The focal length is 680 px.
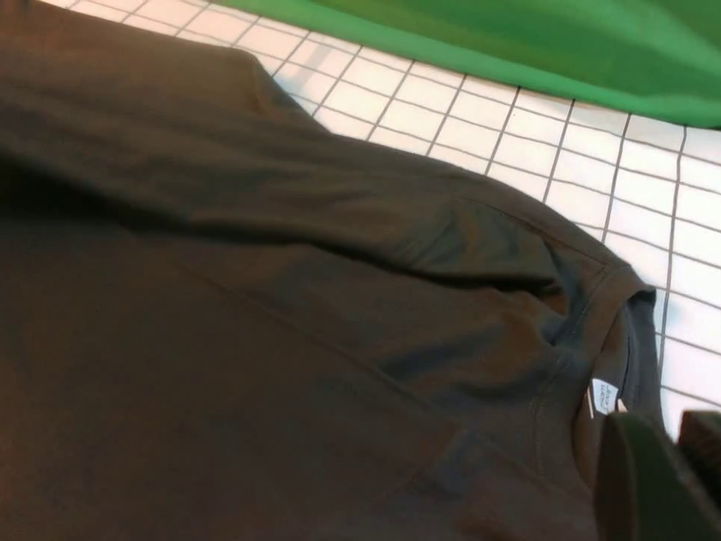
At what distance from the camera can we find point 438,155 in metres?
0.53

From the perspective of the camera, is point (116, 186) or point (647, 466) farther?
point (116, 186)

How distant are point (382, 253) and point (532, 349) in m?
0.12

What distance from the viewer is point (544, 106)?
0.58 meters

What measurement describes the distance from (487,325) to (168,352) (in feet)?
0.61

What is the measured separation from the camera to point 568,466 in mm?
356

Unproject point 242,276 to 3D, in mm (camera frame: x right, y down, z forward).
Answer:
(-73, 4, 430)

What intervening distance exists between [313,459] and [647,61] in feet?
1.37

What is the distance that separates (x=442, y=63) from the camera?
603mm

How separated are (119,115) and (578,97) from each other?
371mm

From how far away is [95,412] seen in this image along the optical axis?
1.196 ft

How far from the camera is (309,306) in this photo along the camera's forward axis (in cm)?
41.8

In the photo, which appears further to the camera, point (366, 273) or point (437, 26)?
point (437, 26)

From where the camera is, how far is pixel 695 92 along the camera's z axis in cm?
54.9

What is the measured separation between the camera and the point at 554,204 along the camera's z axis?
0.50m

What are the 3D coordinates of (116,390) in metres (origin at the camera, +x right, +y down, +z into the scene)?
(-0.128, 0.064, 0.374)

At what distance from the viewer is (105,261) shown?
1.413ft

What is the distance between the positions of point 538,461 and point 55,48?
1.551 feet

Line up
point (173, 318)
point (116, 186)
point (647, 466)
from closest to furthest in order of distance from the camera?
1. point (647, 466)
2. point (173, 318)
3. point (116, 186)

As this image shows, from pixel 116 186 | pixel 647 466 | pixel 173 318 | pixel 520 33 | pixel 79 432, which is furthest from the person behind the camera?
pixel 520 33

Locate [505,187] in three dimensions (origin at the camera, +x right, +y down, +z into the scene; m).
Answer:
(0.107, -0.061, 0.496)

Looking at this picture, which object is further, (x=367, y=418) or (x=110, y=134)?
(x=110, y=134)

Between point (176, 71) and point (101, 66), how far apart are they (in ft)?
0.18
